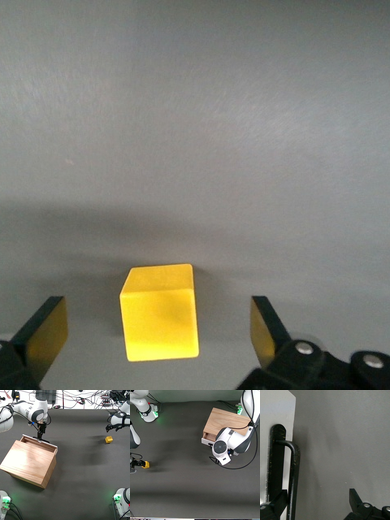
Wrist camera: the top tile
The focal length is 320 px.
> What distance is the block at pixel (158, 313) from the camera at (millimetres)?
206
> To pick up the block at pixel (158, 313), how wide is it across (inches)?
2
